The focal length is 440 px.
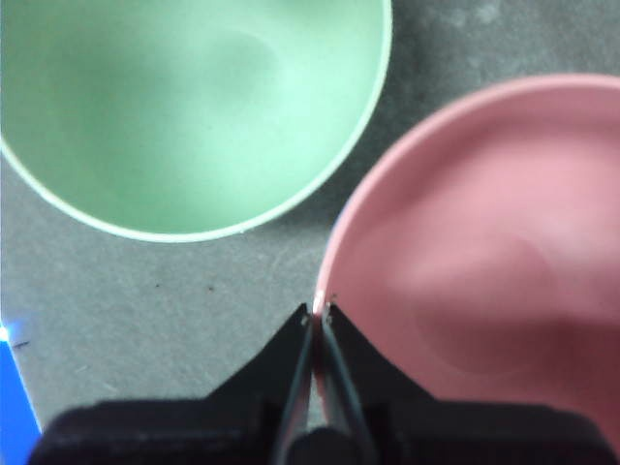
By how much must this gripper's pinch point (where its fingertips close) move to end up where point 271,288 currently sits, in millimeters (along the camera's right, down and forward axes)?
(-23, 2, 83)

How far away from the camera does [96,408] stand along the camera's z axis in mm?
56

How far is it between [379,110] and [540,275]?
10.4 centimetres

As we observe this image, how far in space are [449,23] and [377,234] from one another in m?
0.123

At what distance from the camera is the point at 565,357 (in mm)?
175

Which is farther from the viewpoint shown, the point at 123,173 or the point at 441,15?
the point at 441,15

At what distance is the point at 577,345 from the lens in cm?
17.4

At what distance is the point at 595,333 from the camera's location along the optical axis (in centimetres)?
17.2

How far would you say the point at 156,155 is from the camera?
0.202 m

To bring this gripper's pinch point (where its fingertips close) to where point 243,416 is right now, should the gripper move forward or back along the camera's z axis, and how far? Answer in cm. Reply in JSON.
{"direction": "back", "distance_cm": 7.8}

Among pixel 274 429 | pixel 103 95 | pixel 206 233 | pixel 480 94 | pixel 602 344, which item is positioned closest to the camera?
pixel 274 429

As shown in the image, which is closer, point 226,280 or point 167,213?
point 167,213

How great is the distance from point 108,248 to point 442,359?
167 mm

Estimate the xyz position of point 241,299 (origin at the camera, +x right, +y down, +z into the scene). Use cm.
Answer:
(-3.8, 3.4, 21.7)

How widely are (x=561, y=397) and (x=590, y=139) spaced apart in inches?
3.81

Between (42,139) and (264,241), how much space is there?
0.333ft

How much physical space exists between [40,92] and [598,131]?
20.2 centimetres

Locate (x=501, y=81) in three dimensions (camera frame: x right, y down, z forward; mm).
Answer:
(89, -73, 213)

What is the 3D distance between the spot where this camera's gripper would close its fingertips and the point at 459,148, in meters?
0.072

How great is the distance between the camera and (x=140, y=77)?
211 millimetres

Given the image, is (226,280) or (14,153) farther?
(226,280)

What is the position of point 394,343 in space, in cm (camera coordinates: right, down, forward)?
(3.0, 4.4, 17.1)

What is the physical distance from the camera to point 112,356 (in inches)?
8.61

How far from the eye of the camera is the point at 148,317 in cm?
21.8

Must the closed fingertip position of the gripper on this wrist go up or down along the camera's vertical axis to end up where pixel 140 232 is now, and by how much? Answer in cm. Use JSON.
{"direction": "up", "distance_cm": 2.5}

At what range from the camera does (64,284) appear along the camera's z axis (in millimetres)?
220

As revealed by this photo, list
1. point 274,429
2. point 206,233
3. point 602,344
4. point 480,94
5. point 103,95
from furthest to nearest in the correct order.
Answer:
point 103,95
point 602,344
point 206,233
point 480,94
point 274,429
